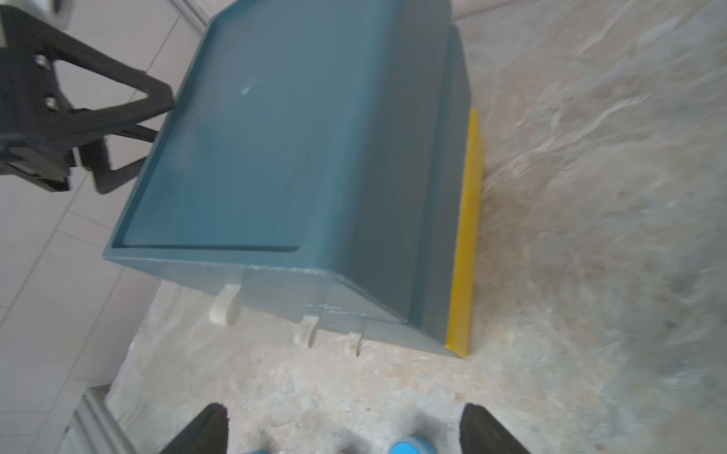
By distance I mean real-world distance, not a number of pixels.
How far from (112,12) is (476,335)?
78.9 centimetres

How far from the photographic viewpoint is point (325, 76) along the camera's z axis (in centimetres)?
13.5

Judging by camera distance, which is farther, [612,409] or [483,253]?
[483,253]

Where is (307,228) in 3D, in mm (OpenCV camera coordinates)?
(-19, 1, 101)

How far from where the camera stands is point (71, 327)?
51.9 cm

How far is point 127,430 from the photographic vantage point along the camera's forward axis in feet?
1.47

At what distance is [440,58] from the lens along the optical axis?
0.18 m

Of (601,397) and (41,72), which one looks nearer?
(41,72)

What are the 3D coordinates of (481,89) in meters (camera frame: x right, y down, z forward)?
(0.141, -0.155, 0.378)

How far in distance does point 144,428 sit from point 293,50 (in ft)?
1.83

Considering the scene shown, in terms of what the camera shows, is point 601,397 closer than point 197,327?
Yes

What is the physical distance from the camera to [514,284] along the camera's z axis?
0.898 ft

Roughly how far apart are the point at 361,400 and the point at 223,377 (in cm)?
22.1

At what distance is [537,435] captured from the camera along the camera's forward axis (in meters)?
0.22

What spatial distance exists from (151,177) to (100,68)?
70 millimetres

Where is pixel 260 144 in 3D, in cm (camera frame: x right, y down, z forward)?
(-4.9, -3.6, 14.0)

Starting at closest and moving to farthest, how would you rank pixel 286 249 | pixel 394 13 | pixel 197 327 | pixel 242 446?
pixel 286 249, pixel 394 13, pixel 242 446, pixel 197 327

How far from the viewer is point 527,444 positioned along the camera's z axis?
0.23 m

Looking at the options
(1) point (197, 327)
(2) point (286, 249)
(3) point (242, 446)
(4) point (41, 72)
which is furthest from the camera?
(1) point (197, 327)

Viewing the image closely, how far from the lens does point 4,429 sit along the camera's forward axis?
456 millimetres

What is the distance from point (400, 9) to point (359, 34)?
2.2 centimetres

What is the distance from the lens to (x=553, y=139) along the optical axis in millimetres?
312

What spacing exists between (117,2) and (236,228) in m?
0.71
